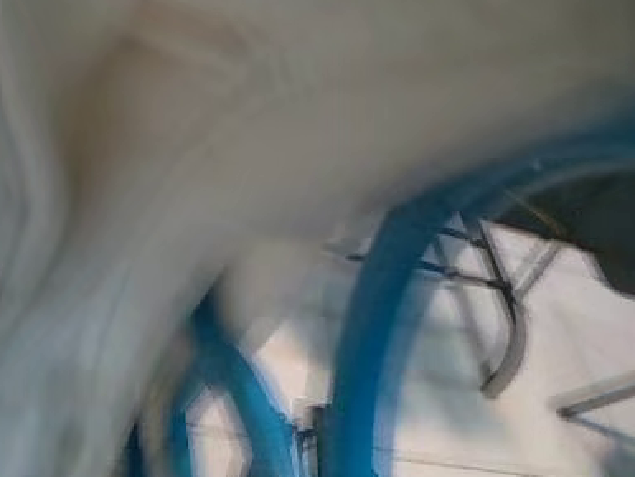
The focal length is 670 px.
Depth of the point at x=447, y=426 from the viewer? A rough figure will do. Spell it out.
Eighty-nine centimetres
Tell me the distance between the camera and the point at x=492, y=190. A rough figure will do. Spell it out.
Seven centimetres
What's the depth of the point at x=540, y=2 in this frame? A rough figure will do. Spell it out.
Six centimetres
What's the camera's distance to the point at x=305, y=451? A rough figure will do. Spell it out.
Seven centimetres
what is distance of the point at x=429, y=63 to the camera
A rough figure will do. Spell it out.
Seven centimetres
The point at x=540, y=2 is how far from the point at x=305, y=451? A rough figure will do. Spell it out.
Five centimetres
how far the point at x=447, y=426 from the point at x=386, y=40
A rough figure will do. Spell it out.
Eighty-nine centimetres
